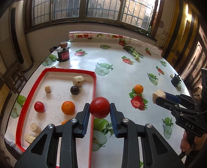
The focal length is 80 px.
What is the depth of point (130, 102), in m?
0.243
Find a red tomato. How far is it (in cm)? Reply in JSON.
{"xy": [99, 107], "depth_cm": 10.5}
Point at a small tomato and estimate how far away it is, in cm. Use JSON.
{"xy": [39, 106], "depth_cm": 16.3}
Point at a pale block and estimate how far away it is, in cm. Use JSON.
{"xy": [155, 95], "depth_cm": 14.0}
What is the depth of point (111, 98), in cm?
24.6
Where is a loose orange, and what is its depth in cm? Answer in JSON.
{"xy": [139, 89], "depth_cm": 25.6}
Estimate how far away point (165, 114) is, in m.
0.217
